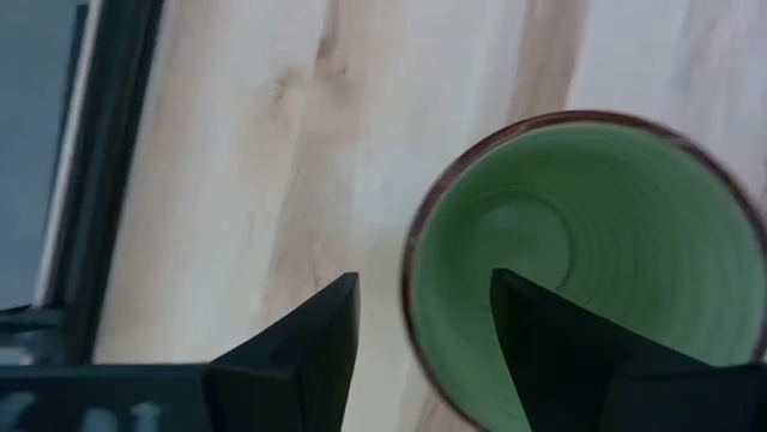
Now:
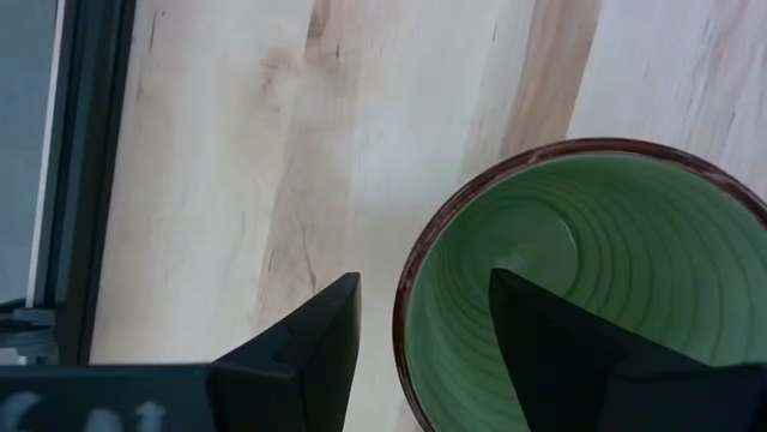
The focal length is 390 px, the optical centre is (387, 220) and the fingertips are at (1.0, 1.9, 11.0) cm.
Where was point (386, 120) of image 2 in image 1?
[388, 132]
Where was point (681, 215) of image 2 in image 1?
[656, 195]
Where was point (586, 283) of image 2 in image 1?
[577, 280]
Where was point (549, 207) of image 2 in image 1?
[541, 201]
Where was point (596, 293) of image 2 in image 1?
[585, 289]
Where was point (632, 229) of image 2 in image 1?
[615, 220]
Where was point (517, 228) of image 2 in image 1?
[511, 226]
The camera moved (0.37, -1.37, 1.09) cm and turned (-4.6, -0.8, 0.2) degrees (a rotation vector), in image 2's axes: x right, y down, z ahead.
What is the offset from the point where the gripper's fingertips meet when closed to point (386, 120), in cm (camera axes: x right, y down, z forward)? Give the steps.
Same point in image 1: (388, 132)
Lens distortion: small
With the camera's turn undone = (388, 132) rotated by (4.6, 0.8, -0.2) degrees = (393, 98)
Disparity in y = 98 - 120 = -22 px
Pixels from centre = 98 - 220 = -122 px
Depth = (focal length * move down - pixels from centre * move ahead) / disparity = (390 * (-1.37) - (-122) * 1.09) / (-22) = (-534.3 - (-132.98)) / (-22) = -401.32 / (-22) = 18.2 cm
Right of the camera = (x - centre x) * depth / focal length = (386 - 387) * 18.2 / 390 = 0.0 cm
Down from the camera = (y - centre y) * depth / focal length = (120 - 220) * 18.2 / 390 = -4.7 cm
From the fingertips = (right, down, depth) - fingertips = (0.0, -4.7, 18.2) - (1.0, 1.9, 11.0) = (-1.0, -6.6, 7.2) cm
If I closed now, would that point be between the fingertips? no
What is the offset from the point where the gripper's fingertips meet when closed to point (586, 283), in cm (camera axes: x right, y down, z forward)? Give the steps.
Same point in image 1: (577, 280)
Lens distortion: small
With the camera's turn undone = (577, 280) rotated by (4.6, 0.8, -0.2) degrees = (582, 248)
Disparity in y = 248 - 283 = -35 px
Pixels from centre = 248 - 220 = 28 px
Depth = (focal length * move down - pixels from centre * move ahead) / disparity = (390 * (-1.37) - 28 * 1.09) / (-35) = (-534.3 - 30.52) / (-35) = -564.82 / (-35) = 16.1 cm
Right of the camera = (x - centre x) * depth / focal length = (586 - 387) * 16.1 / 390 = 8.2 cm
Down from the camera = (y - centre y) * depth / focal length = (283 - 220) * 16.1 / 390 = 2.6 cm
From the fingertips = (right, down, depth) - fingertips = (8.2, 2.6, 16.1) - (1.0, 1.9, 11.0) = (7.2, 0.7, 5.1) cm
If I closed now, would that point be between the fingertips? no
